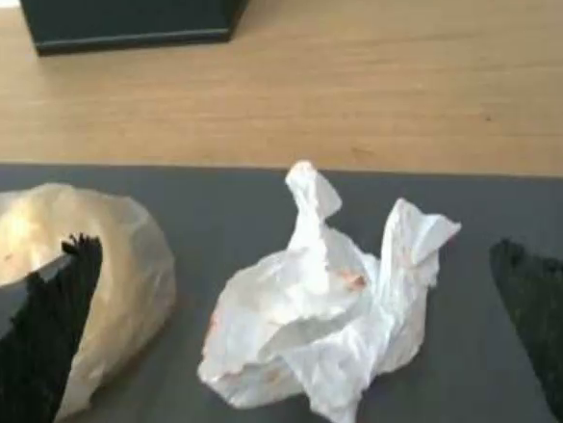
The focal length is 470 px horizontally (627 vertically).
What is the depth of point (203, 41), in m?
0.42
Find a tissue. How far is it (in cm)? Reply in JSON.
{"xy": [324, 315], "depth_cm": 15.3}
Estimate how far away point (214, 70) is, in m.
0.39
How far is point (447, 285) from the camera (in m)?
0.20
